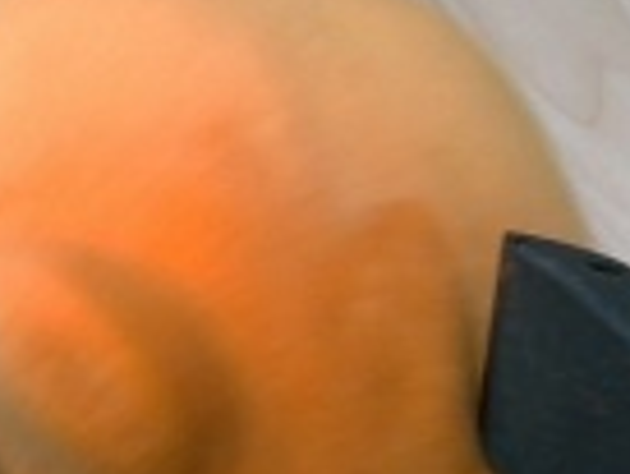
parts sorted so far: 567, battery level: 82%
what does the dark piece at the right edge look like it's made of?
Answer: maybe plastic or rubber
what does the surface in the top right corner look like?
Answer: it's a pale greyish surface with faint streaks, a bit like light wood grain.
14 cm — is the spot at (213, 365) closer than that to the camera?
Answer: yes
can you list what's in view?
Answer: there's a big blurry orange and tan rounded thing, a dark gripper finger and a bit of pale background.
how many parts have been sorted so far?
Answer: 567 parts have been sorted so far.
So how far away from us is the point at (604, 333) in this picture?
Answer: around 8.6 cm
